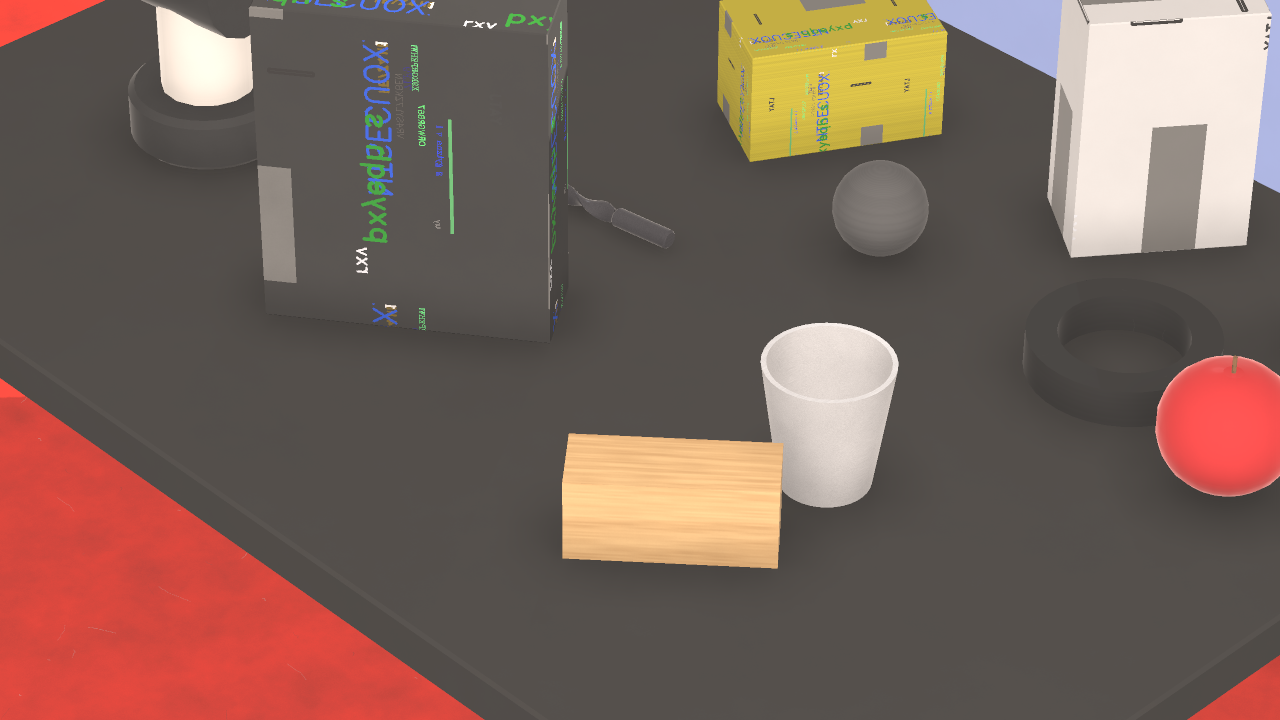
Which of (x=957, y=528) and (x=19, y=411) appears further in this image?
(x=19, y=411)

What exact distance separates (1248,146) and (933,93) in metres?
0.22

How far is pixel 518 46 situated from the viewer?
7.433 feet

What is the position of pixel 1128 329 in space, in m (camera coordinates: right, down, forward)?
(0.282, -0.018, 2.393)

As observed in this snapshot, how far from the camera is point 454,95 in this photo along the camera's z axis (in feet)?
7.52

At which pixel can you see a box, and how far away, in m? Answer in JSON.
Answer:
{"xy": [829, 73], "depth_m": 2.513}

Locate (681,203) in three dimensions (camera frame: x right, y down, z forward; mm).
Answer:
(25, -94, 2498)

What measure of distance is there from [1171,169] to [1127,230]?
1.85 inches

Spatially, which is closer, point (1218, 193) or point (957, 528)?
point (957, 528)

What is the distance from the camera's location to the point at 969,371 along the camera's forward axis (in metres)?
2.36

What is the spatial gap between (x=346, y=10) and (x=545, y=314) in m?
0.22

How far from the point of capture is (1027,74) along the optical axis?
2.62 meters

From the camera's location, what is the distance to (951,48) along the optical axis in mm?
2645

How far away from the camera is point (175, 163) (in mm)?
2522

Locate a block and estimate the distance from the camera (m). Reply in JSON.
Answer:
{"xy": [672, 500], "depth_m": 2.191}

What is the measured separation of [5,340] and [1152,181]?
672mm

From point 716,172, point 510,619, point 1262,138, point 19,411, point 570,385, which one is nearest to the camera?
point 510,619

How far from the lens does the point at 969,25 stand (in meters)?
3.18

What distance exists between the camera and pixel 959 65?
2.63 m
